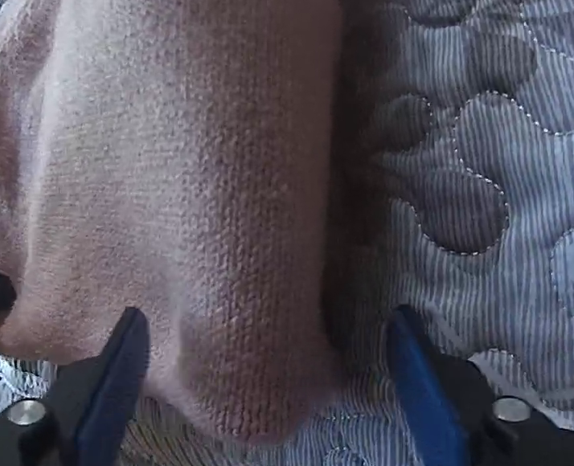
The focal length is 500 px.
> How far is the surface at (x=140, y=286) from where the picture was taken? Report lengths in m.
0.137
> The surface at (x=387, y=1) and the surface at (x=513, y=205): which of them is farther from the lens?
surface at (x=387, y=1)
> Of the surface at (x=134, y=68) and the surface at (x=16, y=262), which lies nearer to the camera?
surface at (x=134, y=68)
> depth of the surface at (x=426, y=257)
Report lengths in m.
0.123
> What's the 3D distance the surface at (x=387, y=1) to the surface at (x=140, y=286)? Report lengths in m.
0.111
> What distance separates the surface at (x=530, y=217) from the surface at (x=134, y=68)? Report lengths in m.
0.106
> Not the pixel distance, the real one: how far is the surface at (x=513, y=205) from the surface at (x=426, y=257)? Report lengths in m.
0.026
